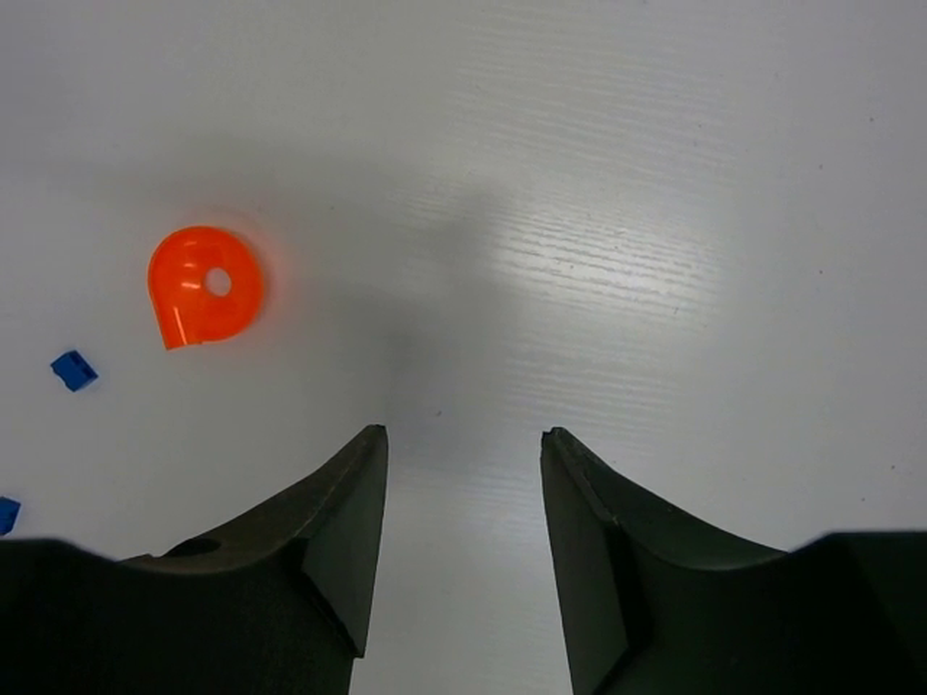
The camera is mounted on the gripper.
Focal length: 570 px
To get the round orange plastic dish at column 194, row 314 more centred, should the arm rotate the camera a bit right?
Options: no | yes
no
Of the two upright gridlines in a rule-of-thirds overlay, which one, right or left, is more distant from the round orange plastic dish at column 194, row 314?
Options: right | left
right
